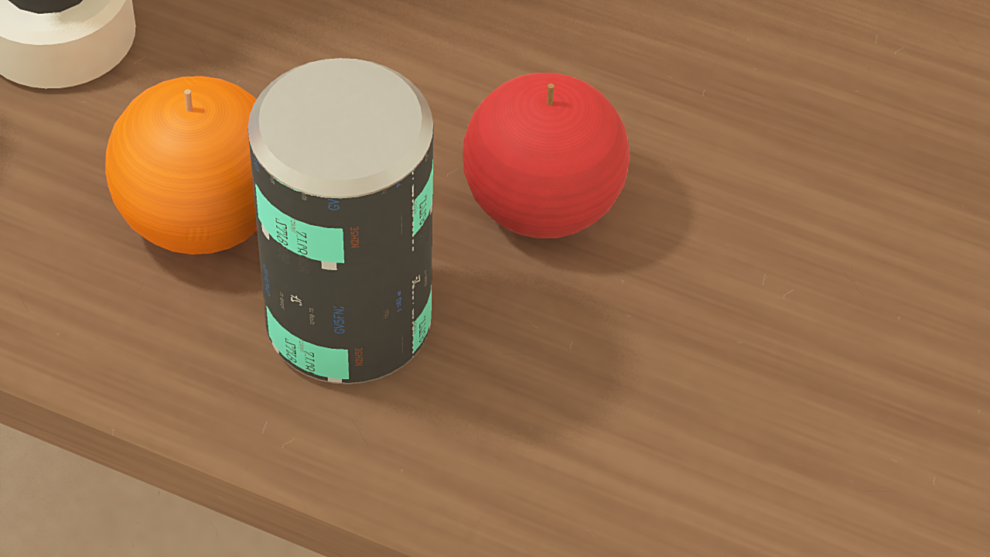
Give me the range from the camera to the can located at x=344, y=217. [millimetres] Reply in plain English.

In this image, the depth of the can located at x=344, y=217 is roughly 760 millimeters.

Camera distance of the spot at pixel x=381, y=97? [millimetres] Reply in plain English.

The spot at pixel x=381, y=97 sits 774 millimeters from the camera.

Need depth of the spot at pixel x=592, y=109 from the camera. [millimetres] Reply in plain English.

The distance from the camera to the spot at pixel x=592, y=109 is 858 millimeters.

